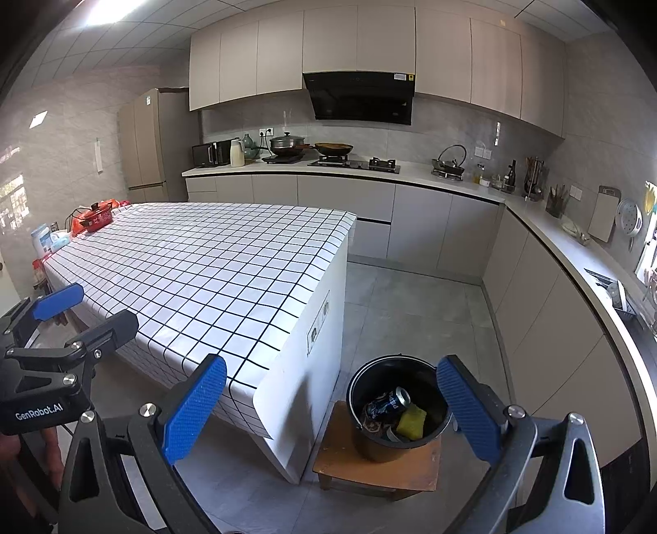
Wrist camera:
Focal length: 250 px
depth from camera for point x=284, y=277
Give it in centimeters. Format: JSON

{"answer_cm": 50}

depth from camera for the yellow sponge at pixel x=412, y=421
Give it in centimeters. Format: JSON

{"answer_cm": 53}

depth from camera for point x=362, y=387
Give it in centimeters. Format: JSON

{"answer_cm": 57}

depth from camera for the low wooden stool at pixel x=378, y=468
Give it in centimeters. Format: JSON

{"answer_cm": 54}

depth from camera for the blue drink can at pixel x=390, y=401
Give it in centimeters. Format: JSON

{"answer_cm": 55}

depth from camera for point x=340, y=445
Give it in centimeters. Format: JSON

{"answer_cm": 60}

